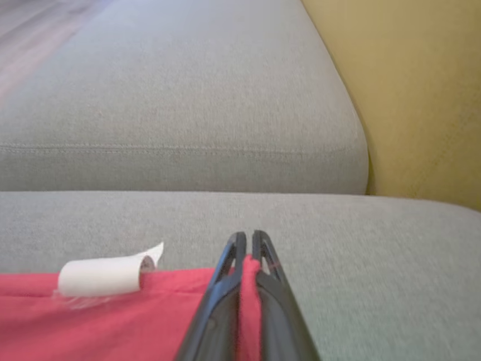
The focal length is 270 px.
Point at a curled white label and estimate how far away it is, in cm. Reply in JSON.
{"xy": [102, 274], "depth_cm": 16.3}
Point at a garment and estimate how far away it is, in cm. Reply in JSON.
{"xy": [28, 336], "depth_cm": 14.5}
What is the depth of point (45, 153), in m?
0.338
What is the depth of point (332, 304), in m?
0.176
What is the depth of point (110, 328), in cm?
14.7
